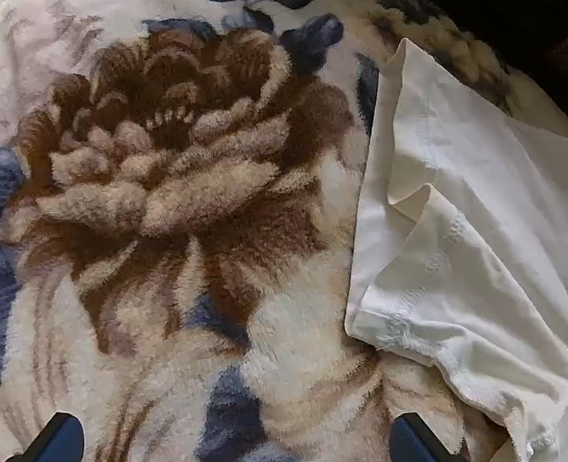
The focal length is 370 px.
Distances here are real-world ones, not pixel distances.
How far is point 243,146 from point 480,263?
0.124m

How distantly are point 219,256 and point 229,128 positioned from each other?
0.063m

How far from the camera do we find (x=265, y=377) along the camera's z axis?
0.142 m

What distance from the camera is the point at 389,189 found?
17.1cm

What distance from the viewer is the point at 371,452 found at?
14.0 cm

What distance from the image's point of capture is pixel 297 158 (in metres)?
0.171

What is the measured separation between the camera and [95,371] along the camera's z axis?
0.133 metres

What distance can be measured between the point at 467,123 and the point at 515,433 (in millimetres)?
159

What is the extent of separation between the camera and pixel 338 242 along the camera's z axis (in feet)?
0.532

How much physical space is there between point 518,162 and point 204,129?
17.0cm

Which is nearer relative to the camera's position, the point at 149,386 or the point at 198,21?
the point at 149,386

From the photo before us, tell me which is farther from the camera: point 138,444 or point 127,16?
point 127,16

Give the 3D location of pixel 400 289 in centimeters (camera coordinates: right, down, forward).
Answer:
(5.2, 2.4, 15.8)

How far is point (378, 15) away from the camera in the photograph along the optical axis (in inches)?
8.01

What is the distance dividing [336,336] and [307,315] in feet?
0.053

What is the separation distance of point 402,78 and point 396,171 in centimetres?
5.5

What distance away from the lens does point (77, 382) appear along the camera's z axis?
130mm

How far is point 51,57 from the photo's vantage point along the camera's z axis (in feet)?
0.580

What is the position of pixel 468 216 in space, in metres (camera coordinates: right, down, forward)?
(0.092, -0.011, 0.170)

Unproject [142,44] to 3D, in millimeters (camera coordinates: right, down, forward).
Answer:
(-74, -110, 182)

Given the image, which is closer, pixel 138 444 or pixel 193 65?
pixel 138 444
